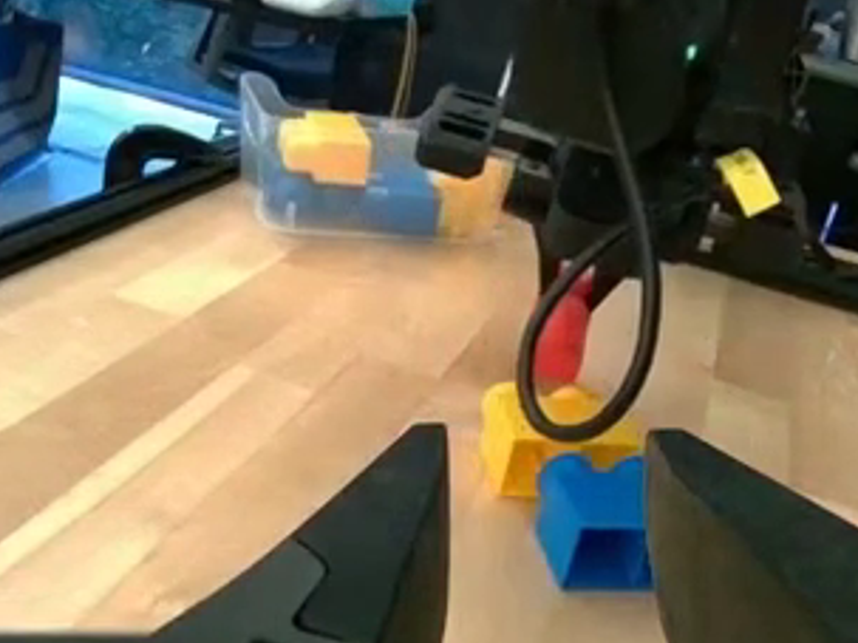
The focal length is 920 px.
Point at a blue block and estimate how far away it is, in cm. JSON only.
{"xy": [593, 502], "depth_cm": 36.5}
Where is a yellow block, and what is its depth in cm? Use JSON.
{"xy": [324, 143], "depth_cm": 61.6}
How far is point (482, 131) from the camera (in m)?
0.423
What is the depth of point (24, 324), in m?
0.467
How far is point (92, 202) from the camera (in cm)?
59.8
